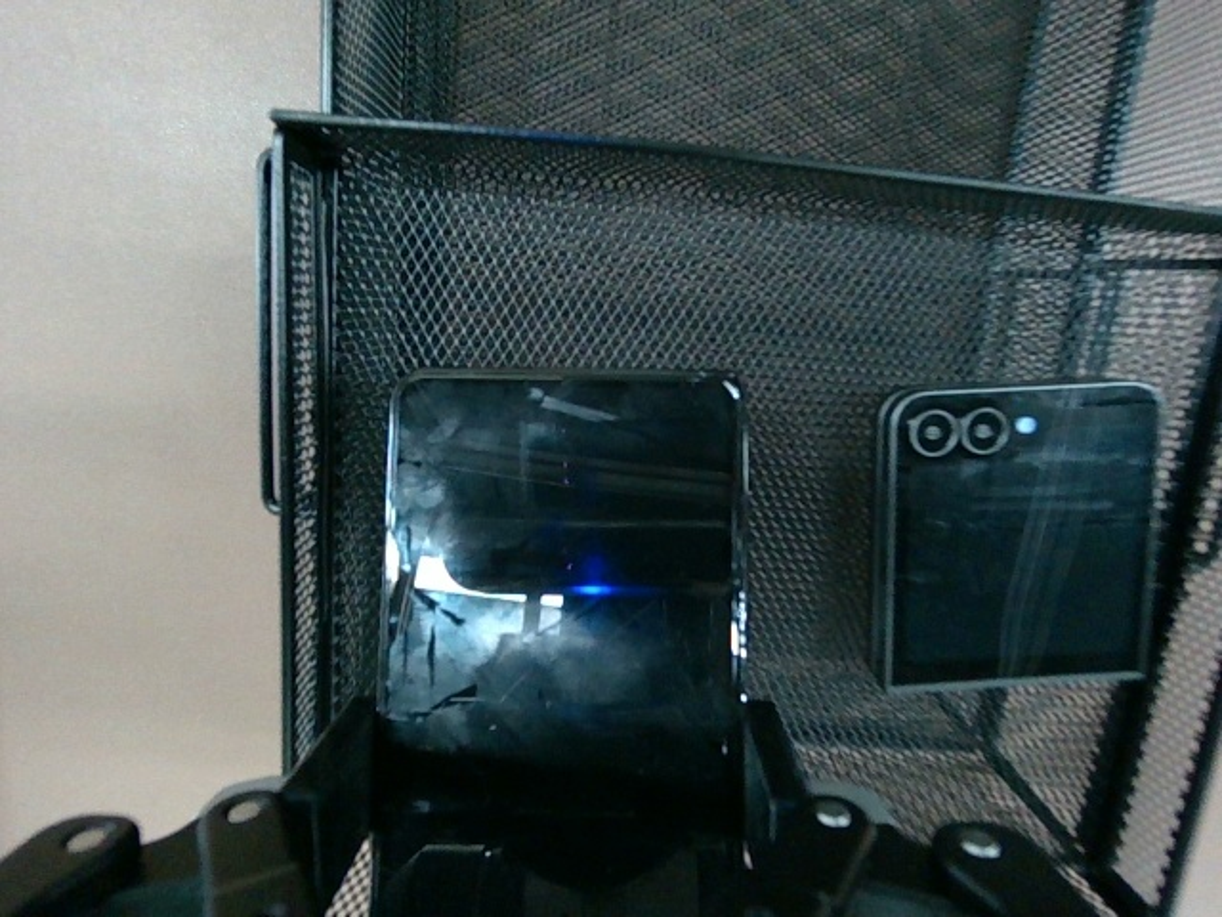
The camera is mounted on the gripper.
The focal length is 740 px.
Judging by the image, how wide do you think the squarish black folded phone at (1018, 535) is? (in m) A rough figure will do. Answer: about 0.07 m
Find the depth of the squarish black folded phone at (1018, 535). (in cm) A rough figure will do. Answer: about 19 cm
